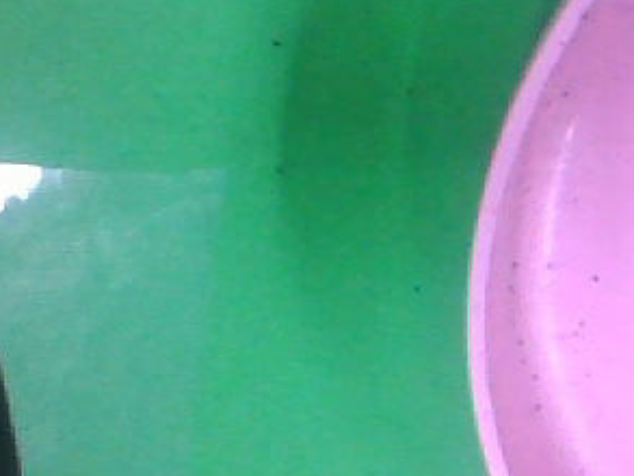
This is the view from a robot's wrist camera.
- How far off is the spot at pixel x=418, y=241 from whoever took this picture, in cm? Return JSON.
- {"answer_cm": 19.6}
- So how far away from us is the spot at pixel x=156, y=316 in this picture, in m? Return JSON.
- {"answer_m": 0.201}
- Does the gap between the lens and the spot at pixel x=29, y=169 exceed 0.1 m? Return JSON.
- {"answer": true}
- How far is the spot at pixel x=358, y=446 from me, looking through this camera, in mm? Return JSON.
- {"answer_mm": 212}
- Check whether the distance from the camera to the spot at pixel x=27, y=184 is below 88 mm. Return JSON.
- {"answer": false}
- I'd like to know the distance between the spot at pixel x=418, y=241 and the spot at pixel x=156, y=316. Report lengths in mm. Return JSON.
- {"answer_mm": 49}
